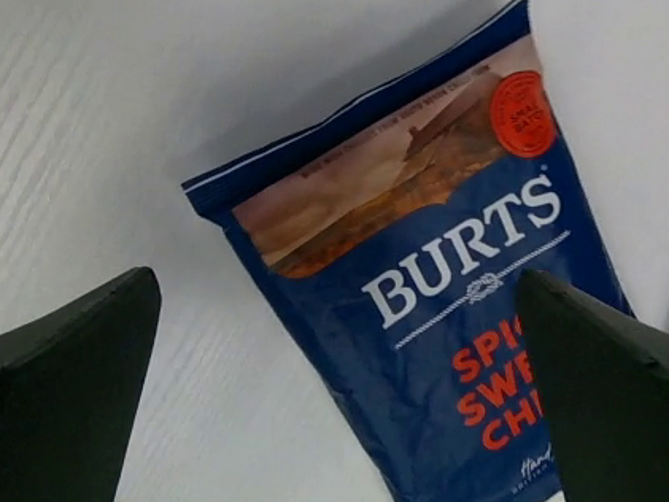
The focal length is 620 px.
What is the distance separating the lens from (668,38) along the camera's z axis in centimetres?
25.3

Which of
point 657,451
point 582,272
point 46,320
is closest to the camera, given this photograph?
point 657,451

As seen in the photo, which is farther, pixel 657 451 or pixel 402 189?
pixel 402 189

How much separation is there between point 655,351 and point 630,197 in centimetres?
18.8

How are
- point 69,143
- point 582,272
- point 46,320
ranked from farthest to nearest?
point 582,272, point 69,143, point 46,320

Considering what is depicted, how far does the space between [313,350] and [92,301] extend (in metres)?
0.101

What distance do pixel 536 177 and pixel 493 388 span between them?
0.080 meters

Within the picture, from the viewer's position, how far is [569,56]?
24.2 cm

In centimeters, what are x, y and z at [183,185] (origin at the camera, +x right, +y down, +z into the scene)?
(-4.7, -2.1, 19.2)

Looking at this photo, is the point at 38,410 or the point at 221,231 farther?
the point at 221,231

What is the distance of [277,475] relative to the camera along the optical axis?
24.0cm

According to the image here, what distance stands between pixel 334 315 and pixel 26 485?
12.5 cm

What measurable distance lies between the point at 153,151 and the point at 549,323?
0.138 metres

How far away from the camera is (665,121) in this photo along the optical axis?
0.260 m

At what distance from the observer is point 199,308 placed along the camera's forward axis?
22.0 cm

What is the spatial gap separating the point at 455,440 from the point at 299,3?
168 mm

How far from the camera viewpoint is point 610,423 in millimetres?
103

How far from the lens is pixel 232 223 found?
0.198 metres

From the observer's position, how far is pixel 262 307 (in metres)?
0.226

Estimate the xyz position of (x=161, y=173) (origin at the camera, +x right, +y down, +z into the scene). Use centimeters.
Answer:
(-5.8, -2.6, 20.8)

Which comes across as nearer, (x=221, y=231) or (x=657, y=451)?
(x=657, y=451)

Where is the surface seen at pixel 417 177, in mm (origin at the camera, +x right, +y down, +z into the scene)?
(28, -25, 206)

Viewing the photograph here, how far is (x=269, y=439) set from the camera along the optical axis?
237 millimetres
